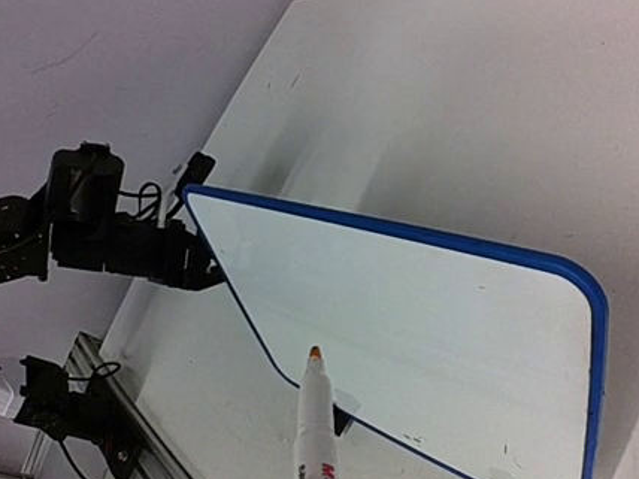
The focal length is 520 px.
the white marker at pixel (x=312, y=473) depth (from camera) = 10cm.
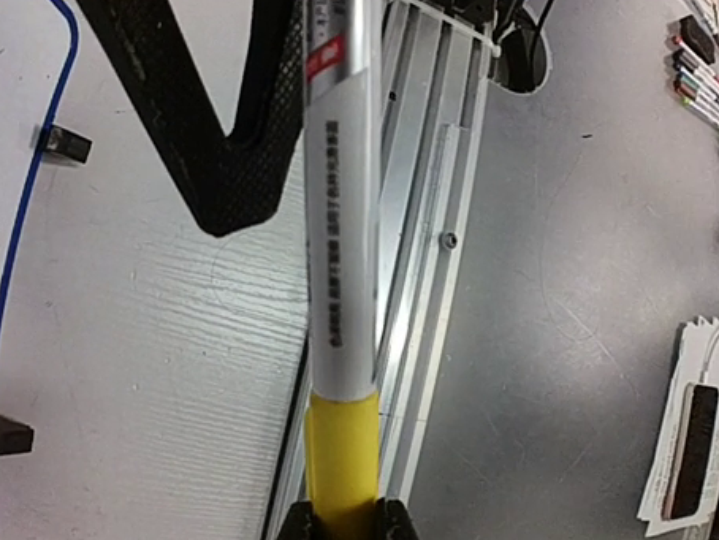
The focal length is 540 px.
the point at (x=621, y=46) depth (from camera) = 50cm.
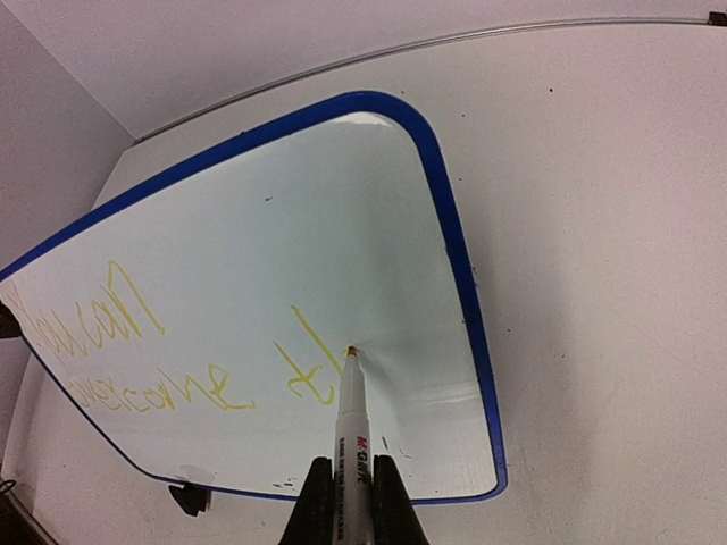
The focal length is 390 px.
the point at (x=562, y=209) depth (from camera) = 28cm.
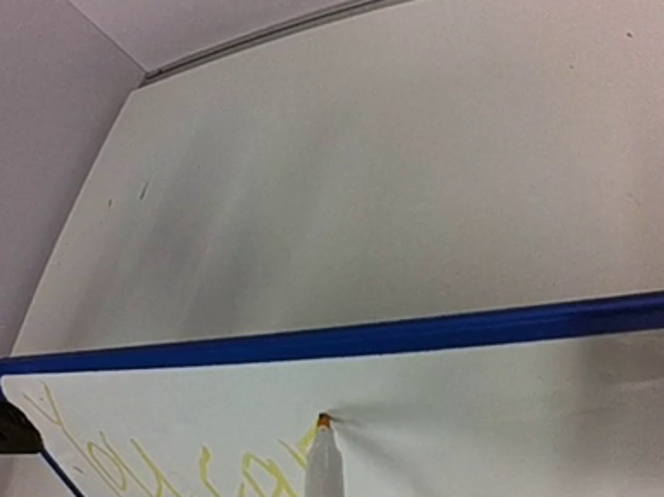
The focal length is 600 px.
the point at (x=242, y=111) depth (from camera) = 60cm.
